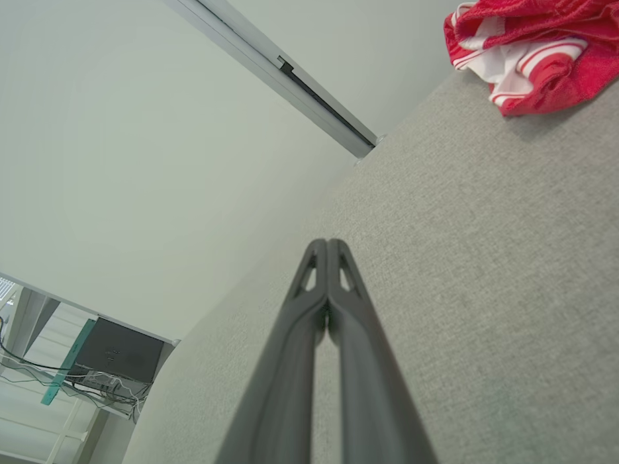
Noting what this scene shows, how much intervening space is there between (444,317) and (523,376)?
5.2cm

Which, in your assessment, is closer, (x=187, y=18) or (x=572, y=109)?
(x=572, y=109)

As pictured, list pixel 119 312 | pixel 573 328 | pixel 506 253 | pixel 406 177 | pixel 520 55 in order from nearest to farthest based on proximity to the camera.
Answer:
pixel 573 328
pixel 506 253
pixel 520 55
pixel 406 177
pixel 119 312

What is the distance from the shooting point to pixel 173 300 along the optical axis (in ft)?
3.49

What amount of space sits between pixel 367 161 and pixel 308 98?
1.018 ft

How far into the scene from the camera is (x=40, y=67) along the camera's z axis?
2.038ft

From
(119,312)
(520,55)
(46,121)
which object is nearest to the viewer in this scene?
(520,55)

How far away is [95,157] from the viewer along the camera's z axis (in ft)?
2.42

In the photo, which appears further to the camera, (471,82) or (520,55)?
(471,82)

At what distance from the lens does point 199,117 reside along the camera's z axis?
67.2cm

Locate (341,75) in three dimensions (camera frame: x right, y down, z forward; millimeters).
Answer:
(61, -300, 612)

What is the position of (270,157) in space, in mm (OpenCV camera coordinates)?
(-87, -167, 723)

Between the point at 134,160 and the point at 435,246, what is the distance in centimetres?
72.9

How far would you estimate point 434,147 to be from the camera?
283 millimetres

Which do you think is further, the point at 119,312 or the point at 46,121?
the point at 119,312

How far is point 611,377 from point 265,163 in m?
0.69

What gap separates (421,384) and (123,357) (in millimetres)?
2376

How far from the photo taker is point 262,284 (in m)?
0.45

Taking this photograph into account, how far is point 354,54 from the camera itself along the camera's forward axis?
586 millimetres

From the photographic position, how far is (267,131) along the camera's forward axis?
0.69m

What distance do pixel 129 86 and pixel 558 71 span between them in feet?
2.31

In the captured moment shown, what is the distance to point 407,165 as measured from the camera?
12.05 inches

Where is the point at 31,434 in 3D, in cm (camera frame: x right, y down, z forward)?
(-205.0, 149.5, 238.9)
